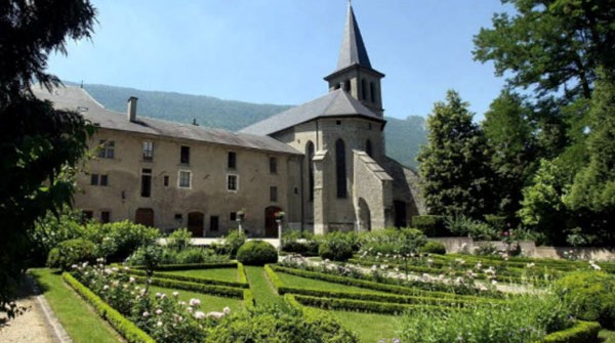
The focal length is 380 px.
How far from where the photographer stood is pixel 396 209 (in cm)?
3409

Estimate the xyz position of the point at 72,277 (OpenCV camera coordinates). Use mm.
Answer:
(-6656, 3016, 10641)

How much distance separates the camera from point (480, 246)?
19.2 meters

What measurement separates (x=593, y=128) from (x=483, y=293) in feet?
41.5

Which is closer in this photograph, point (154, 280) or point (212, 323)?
point (212, 323)

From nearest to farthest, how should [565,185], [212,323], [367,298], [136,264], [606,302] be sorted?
[212,323], [606,302], [367,298], [136,264], [565,185]

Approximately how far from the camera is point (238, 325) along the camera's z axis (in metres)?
3.54

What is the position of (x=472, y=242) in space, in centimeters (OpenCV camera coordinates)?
(954, 410, 2181)

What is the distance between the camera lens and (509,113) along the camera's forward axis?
78.3 feet

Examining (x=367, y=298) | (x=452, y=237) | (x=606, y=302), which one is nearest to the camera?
(x=606, y=302)

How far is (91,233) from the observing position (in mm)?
15555

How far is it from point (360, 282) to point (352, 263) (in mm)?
5338

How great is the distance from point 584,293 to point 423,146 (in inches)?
1051

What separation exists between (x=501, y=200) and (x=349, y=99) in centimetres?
1562

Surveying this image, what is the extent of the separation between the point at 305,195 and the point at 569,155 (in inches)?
802

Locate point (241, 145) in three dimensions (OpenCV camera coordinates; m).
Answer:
(-5.46, -2.12, 31.06)

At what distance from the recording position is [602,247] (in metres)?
17.5

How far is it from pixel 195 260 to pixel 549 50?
74.5 feet

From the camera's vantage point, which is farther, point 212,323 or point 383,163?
point 383,163

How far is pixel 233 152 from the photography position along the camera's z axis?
31.3 metres

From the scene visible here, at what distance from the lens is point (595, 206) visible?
635 inches

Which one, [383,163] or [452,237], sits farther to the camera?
[383,163]

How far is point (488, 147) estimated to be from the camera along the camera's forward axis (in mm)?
30297
